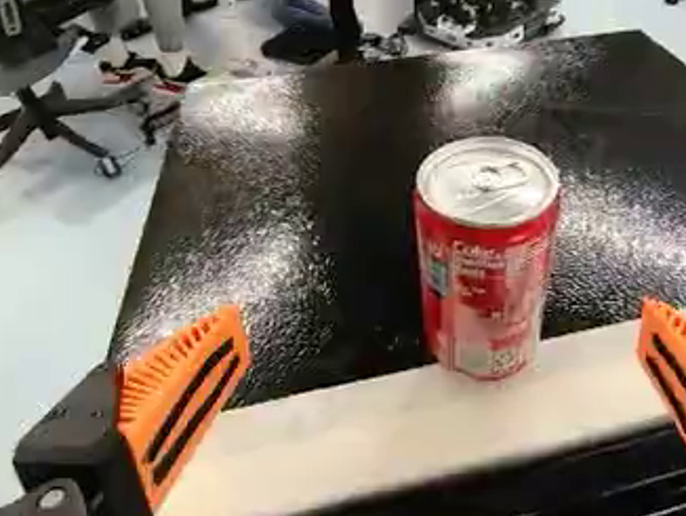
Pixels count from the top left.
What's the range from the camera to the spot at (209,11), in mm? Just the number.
2887
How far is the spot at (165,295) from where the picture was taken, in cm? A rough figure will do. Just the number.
31
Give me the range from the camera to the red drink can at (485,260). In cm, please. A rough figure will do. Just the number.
18
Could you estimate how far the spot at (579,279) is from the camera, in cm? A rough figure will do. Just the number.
27
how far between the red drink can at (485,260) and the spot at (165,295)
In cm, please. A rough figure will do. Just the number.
20
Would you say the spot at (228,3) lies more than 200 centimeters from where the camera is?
yes
